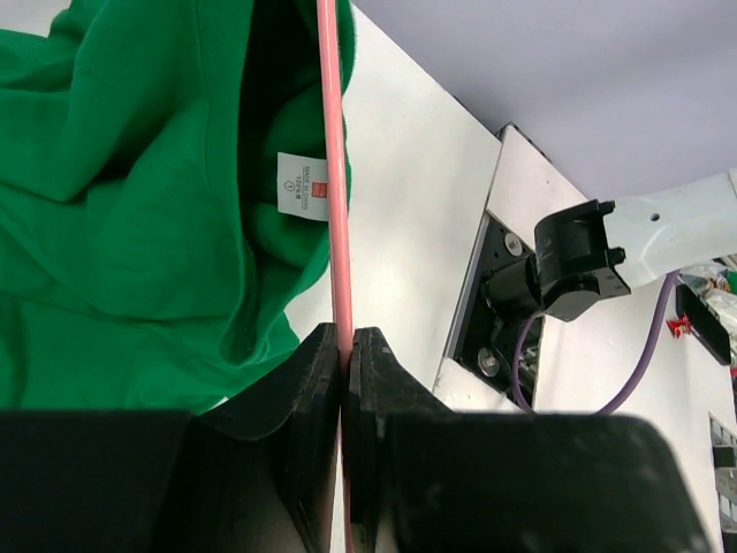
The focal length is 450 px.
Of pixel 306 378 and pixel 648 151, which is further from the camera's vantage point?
pixel 648 151

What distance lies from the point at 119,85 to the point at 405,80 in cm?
40.6

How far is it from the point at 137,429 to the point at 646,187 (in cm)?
77.5

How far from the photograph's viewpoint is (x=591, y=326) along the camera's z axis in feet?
1.96

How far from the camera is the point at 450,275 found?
473 millimetres

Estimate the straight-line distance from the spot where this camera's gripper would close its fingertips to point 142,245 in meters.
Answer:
0.16

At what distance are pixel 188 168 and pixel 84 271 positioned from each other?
99 millimetres

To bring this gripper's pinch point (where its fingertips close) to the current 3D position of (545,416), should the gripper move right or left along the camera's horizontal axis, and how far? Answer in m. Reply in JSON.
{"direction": "right", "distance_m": 0.019}

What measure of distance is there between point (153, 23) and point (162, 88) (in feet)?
0.10

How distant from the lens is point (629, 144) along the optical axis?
61.7 centimetres

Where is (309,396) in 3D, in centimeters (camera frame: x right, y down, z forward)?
(-1.0, 2.2, 8.6)

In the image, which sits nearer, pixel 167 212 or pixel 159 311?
pixel 167 212

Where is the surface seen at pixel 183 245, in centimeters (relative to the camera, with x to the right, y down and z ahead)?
(-10.3, -2.1, 25.6)

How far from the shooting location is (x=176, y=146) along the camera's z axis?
224 millimetres

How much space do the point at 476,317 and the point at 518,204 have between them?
205mm

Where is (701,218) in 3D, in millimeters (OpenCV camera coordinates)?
(242, -47, 319)

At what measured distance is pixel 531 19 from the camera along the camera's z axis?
1.774ft

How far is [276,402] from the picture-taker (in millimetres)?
82

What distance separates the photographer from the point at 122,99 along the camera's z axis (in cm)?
21.8

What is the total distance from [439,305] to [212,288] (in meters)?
0.24

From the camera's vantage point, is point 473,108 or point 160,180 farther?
point 473,108

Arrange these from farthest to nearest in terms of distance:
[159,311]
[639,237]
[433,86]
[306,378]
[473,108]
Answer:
1. [473,108]
2. [433,86]
3. [639,237]
4. [159,311]
5. [306,378]

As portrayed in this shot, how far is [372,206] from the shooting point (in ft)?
1.46

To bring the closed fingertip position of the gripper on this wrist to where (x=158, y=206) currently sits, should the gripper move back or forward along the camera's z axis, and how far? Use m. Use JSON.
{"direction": "forward", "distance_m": 0.095}

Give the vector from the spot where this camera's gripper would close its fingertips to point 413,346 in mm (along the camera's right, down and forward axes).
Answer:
(51, 40, 264)

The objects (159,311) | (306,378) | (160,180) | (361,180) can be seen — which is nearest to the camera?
(306,378)

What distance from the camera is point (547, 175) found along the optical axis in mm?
653
